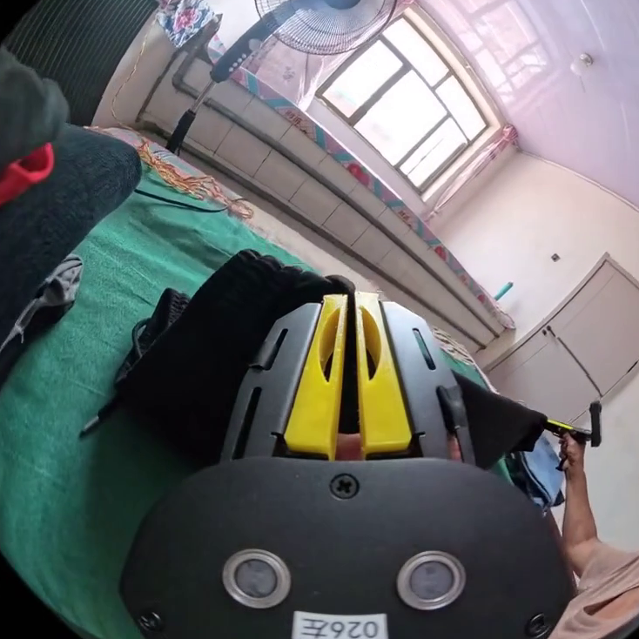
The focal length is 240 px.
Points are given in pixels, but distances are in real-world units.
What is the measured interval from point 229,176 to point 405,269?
4.950 feet

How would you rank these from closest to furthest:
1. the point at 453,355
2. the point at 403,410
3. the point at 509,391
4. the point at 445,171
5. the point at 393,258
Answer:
the point at 403,410
the point at 453,355
the point at 393,258
the point at 509,391
the point at 445,171

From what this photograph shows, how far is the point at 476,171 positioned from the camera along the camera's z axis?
341.3 cm

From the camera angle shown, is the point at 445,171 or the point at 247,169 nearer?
the point at 247,169

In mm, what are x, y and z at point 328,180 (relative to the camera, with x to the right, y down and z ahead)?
(40, -869, 1387)

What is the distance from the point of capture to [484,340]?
2.970 metres

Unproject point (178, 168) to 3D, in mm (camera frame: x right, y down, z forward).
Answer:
(-511, -504, 678)

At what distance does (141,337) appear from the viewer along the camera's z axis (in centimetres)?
32.1

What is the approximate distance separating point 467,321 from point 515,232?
213.0 cm

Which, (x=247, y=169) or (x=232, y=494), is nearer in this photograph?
(x=232, y=494)

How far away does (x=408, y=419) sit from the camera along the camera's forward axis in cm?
6.8

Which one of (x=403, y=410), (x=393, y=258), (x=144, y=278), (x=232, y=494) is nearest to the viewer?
(x=232, y=494)

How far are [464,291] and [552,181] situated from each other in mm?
3312

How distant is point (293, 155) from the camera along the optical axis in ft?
4.124

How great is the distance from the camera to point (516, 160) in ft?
10.542

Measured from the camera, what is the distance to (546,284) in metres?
2.491

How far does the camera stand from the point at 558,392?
2.013 m

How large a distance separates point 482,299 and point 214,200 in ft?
8.910

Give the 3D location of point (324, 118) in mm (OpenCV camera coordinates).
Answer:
(-19, -2969, 2899)

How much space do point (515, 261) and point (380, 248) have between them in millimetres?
2866

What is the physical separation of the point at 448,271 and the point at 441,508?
7.604 feet

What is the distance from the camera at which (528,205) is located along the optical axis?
9.582 ft
